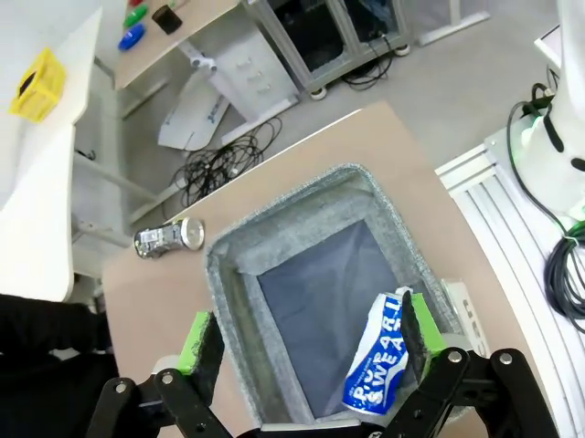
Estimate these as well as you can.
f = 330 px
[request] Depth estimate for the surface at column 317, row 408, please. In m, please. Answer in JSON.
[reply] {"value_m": 0.353}
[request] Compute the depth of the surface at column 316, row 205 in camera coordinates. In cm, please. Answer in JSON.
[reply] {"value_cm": 40.6}
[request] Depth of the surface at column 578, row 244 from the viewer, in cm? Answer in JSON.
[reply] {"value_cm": 36.9}
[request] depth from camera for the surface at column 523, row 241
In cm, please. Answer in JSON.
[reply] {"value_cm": 43.6}
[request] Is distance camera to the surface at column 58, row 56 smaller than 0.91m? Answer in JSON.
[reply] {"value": false}
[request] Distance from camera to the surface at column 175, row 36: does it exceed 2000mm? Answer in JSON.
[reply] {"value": false}
